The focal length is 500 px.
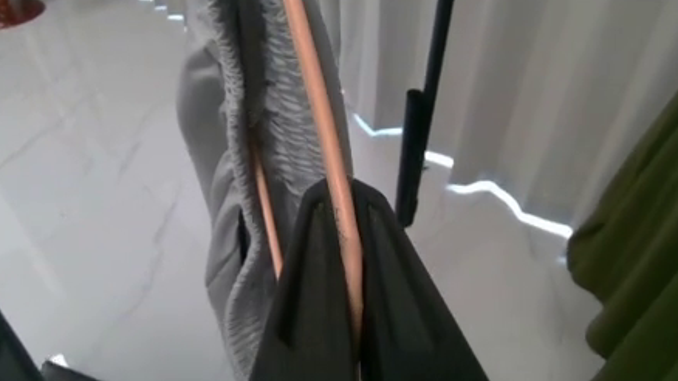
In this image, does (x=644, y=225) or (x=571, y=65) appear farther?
(x=571, y=65)

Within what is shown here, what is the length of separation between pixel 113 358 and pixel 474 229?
1.089 m

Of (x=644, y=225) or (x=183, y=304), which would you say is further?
(x=183, y=304)

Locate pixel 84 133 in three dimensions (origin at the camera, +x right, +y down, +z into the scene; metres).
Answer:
(-0.980, -0.219, 1.852)

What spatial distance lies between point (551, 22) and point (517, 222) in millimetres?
602

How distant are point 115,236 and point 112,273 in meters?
0.146

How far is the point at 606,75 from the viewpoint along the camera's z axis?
1.228 meters

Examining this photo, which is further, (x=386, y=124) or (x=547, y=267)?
(x=386, y=124)

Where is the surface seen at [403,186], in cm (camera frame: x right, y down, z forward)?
(11.0, -0.7, 88.3)

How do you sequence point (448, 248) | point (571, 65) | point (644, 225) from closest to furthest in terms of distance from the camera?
point (644, 225)
point (571, 65)
point (448, 248)

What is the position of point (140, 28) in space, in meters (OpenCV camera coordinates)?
(-1.010, -0.823, 2.479)

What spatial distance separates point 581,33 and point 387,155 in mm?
756

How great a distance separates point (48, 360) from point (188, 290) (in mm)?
386

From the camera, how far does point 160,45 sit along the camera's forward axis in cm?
235.2

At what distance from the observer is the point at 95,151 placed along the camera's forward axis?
1.778m

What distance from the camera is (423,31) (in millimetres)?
1563

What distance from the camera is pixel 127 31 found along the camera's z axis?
2.451 meters

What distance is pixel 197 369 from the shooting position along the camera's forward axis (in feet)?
3.955

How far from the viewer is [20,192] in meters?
1.606

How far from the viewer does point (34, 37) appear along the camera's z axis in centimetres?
240.3

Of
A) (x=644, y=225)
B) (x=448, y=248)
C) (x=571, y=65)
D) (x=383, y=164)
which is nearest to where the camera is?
(x=644, y=225)

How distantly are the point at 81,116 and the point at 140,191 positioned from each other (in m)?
0.547

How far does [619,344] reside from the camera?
73.2 cm
